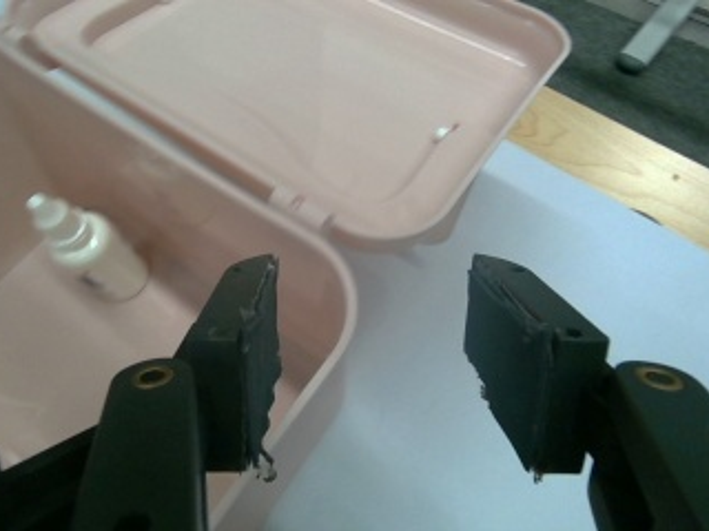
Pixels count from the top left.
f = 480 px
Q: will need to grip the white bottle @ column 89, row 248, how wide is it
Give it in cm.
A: 3.0 cm
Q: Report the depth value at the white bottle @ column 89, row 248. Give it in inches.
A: 9.1 in
